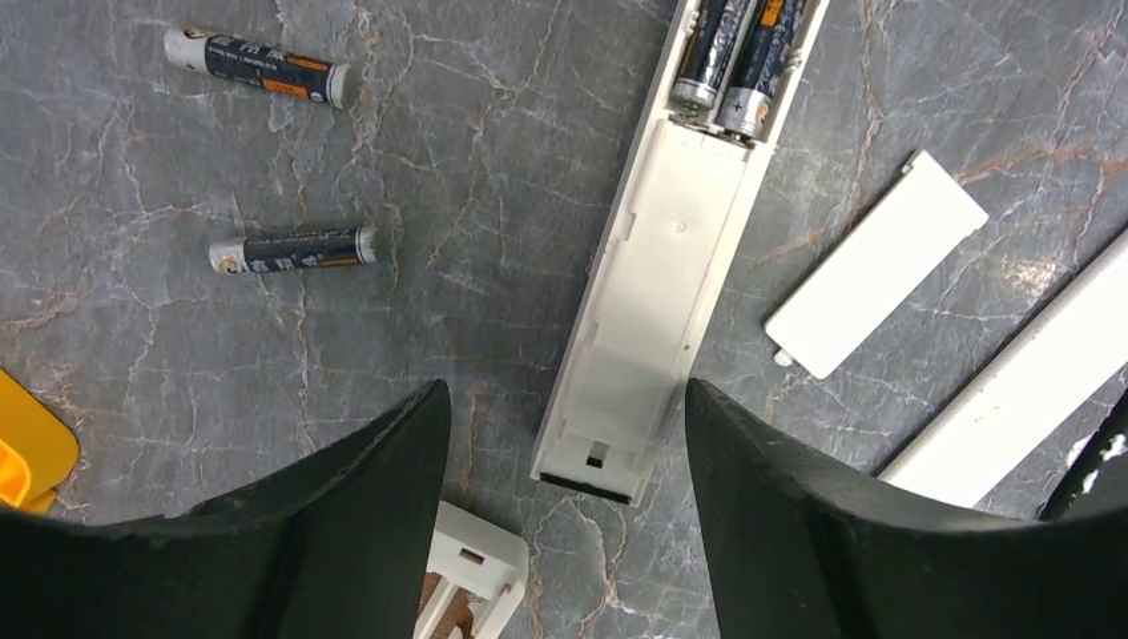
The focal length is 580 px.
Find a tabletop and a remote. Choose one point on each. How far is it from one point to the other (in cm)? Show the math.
Tabletop: pixel (439, 161), depth ≈ 14.8 cm
Remote: pixel (653, 292), depth ≈ 13.3 cm
Offset in the image plane ≈ 6.3 cm
Depth offset = 14.8 - 13.3 = 1.5 cm
Straight-line distance = sqrt(offset in the image plane^2 + depth offset^2) = sqrt(6.3^2 + 1.5^2) = 6.5 cm
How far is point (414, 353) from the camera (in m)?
0.160
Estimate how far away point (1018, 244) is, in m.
0.155
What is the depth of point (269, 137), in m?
0.145
